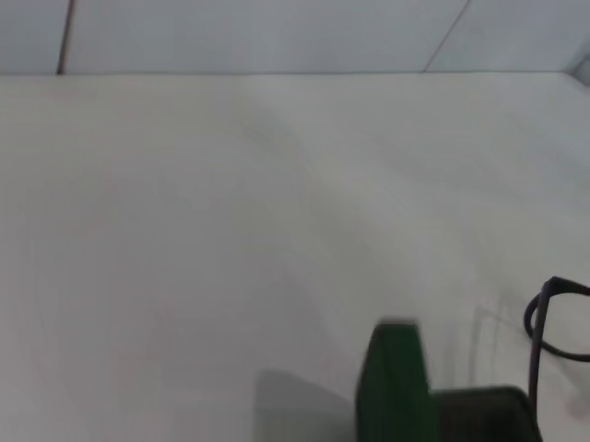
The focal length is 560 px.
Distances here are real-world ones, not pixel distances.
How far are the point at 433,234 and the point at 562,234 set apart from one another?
15.8 centimetres

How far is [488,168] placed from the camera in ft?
1.87

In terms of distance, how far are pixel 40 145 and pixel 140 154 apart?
65 mm

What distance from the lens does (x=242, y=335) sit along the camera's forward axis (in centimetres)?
33.4

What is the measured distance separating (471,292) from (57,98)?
1.116ft

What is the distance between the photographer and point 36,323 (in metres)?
0.29

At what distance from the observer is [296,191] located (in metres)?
0.44

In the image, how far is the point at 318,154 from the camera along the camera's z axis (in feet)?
1.58

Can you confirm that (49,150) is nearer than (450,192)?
Yes

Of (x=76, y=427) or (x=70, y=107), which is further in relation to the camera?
(x=70, y=107)

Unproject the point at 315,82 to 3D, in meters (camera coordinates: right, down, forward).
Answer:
(0.026, -0.139, 0.554)

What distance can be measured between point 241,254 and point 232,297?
3.6 centimetres

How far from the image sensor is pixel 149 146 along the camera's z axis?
1.361 feet

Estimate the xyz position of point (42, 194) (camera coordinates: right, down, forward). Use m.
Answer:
(-0.152, -0.018, 0.351)

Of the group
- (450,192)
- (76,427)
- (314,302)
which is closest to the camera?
(76,427)

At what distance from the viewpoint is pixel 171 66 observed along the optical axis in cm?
45.5

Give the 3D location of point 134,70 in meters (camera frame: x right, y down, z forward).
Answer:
(-0.121, -0.120, 0.441)

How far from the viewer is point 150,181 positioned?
0.39 metres

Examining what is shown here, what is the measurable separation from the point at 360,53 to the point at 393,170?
0.14 m

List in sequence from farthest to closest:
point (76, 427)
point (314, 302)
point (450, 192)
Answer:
point (450, 192) > point (314, 302) > point (76, 427)

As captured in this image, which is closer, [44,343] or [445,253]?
[44,343]

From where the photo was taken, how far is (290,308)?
1.181ft

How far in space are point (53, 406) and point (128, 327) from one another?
0.06 metres
